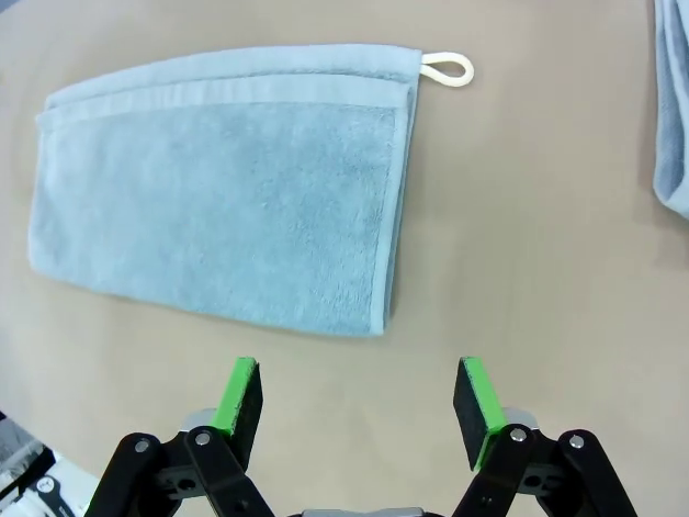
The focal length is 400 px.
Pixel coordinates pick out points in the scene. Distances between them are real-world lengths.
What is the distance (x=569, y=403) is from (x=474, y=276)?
11.7 cm

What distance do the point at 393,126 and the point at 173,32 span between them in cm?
18.7

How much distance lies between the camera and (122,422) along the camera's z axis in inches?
13.37

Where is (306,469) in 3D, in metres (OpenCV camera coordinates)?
(-0.031, 0.171, 0.291)

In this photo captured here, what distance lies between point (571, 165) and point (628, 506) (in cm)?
19.7

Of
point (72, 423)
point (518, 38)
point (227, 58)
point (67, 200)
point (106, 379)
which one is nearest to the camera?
point (518, 38)

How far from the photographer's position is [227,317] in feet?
0.89

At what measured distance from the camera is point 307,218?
24.8cm

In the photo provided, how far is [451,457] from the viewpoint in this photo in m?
0.26

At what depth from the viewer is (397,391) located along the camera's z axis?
25.8 centimetres

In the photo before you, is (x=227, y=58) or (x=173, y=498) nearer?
(x=173, y=498)

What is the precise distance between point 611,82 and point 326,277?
22.3 centimetres

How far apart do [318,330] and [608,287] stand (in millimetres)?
190

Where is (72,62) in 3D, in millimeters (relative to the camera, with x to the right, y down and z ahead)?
(-255, -186, 278)

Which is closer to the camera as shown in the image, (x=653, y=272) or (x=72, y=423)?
(x=653, y=272)

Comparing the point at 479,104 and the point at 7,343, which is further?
the point at 7,343

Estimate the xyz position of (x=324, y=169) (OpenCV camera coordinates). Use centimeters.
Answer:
(-1.2, -5.5, 24.0)

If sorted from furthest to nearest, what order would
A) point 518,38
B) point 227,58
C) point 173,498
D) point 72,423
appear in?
point 72,423 > point 227,58 > point 518,38 > point 173,498

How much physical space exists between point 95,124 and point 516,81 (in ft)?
1.06

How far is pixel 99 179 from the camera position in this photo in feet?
0.94

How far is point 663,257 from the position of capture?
0.20 m

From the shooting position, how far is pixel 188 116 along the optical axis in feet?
0.84

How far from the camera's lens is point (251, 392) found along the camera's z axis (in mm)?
121
